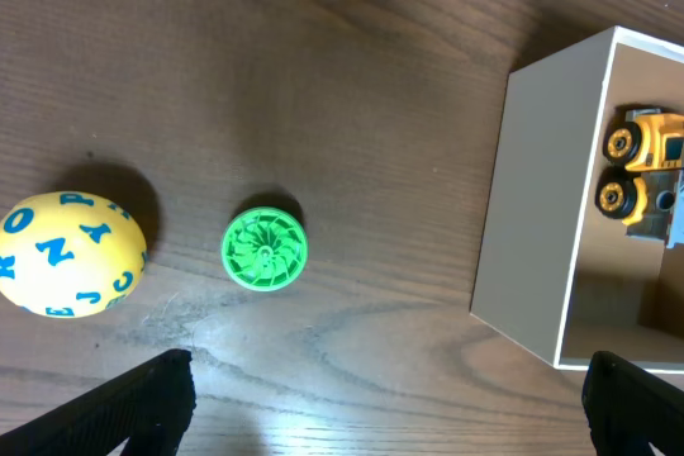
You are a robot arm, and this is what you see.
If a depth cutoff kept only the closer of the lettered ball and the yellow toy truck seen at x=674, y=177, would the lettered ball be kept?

yes

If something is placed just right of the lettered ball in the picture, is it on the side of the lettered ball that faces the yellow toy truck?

yes

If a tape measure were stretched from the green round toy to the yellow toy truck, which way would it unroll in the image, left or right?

right

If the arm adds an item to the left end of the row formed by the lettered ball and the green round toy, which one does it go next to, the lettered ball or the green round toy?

the lettered ball

